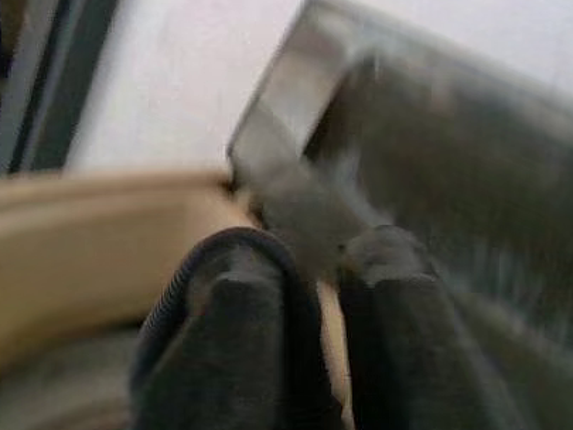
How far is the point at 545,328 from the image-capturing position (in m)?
0.316

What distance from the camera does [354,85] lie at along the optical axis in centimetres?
36.2

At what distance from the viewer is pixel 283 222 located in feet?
1.220

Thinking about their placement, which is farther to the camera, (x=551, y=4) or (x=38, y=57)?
(x=38, y=57)

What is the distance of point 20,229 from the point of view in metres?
0.278

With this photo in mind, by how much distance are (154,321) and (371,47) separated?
0.300m

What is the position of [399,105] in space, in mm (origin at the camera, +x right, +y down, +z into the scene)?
(69, -68, 355)

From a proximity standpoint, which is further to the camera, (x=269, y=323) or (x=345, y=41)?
(x=345, y=41)

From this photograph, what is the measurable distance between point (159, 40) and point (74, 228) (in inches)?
16.01

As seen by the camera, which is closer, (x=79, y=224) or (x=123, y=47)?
(x=79, y=224)

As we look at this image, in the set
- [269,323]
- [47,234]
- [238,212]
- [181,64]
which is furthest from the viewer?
[181,64]

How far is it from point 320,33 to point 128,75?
0.393 m

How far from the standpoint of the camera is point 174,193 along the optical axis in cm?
37.1

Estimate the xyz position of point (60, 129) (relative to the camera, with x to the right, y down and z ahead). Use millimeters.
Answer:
(-292, -110, 726)

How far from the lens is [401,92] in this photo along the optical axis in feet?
1.164

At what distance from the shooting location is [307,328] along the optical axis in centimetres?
8.6

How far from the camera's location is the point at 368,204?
35.9cm

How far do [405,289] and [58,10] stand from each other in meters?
0.699

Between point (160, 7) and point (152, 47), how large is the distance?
4.6 centimetres

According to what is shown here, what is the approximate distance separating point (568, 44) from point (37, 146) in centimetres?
60.3

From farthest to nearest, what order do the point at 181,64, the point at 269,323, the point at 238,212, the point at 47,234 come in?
the point at 181,64
the point at 238,212
the point at 47,234
the point at 269,323

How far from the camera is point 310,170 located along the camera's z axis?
0.370 m

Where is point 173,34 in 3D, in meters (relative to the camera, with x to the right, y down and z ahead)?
(-0.129, -0.204, 0.644)
